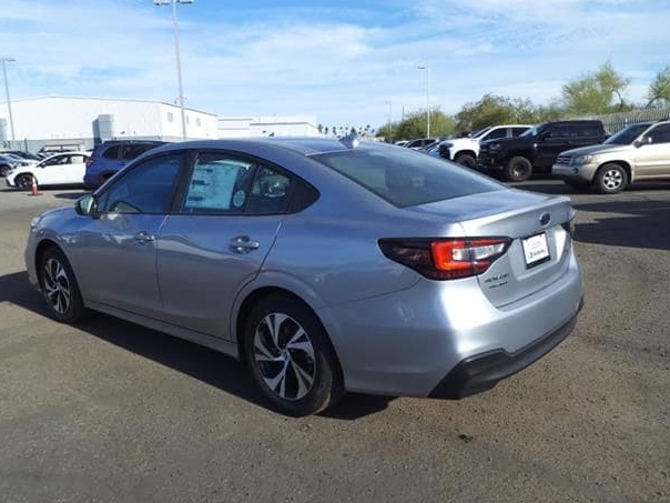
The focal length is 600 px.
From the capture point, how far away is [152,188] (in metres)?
4.43

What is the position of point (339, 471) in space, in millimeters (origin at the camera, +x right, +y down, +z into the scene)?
(25, 1092, 2972)

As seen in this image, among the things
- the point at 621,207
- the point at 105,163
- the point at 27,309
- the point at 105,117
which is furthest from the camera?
the point at 105,117

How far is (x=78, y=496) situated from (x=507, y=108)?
58553 millimetres

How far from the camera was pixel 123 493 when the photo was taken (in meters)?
2.90

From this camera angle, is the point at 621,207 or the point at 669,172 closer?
the point at 621,207

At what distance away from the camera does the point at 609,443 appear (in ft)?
10.1

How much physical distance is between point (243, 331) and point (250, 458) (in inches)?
33.3

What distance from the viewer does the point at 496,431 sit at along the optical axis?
3257 mm

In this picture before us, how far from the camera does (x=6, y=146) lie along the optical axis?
248ft

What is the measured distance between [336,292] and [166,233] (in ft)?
5.08

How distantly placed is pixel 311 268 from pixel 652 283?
422 centimetres

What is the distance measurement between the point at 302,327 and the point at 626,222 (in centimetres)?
763

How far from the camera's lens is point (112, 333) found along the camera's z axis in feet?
17.0

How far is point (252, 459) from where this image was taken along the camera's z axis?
3133mm

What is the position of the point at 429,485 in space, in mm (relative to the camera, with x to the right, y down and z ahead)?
(445, 1100, 2814)

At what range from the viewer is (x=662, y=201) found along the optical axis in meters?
11.5

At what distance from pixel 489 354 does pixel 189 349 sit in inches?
105

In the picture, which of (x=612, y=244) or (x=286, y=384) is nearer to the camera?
(x=286, y=384)

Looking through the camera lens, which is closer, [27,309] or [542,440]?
[542,440]

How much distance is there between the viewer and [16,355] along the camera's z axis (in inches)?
190

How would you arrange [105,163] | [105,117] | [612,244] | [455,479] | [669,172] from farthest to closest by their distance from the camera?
1. [105,117]
2. [105,163]
3. [669,172]
4. [612,244]
5. [455,479]

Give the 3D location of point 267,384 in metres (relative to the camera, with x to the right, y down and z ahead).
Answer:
(-0.41, 0.81, 3.63)
